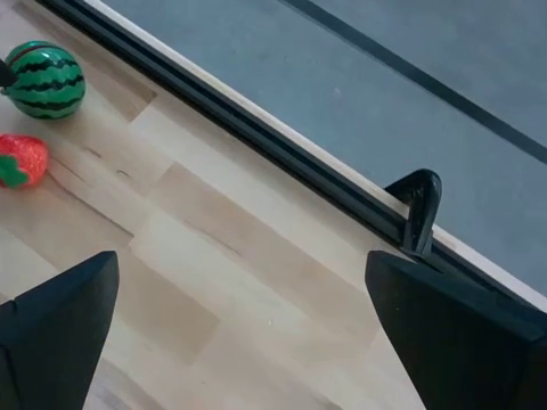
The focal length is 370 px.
| claw alignment to the striped melon | left by 5.8 inches, then up by 1.4 inches |
| lateral correction for the red strawberry | left by 6.5 inches |
